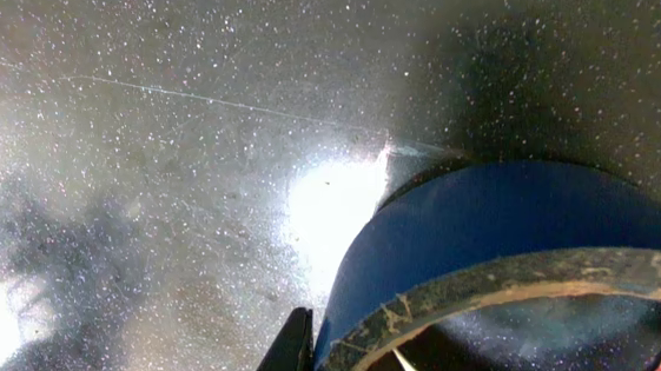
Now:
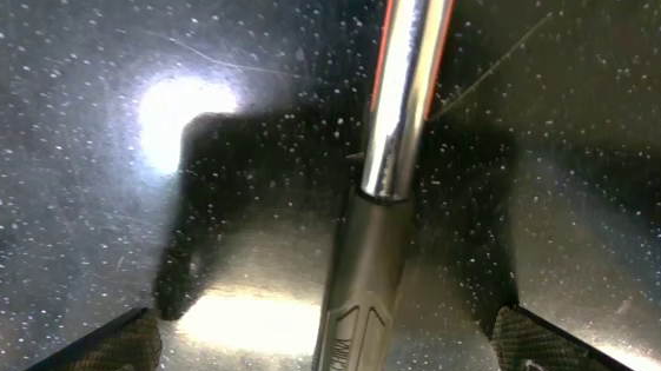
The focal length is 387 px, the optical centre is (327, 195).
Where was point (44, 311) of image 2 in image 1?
out of view
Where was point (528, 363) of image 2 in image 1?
on the gripper
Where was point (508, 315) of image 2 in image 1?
on the gripper
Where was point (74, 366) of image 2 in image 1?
on the gripper
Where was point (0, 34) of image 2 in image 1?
out of view
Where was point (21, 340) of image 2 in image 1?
out of view
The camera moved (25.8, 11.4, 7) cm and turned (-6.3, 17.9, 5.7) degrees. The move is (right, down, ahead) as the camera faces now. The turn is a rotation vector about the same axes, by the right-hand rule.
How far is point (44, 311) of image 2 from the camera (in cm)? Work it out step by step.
Same point in image 1: out of view, so can't triangulate
Depth ~ 10.7 cm
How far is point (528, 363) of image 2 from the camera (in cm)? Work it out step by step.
Same point in image 1: it moves with the camera, so can't triangulate
Depth ~ 8.3 cm
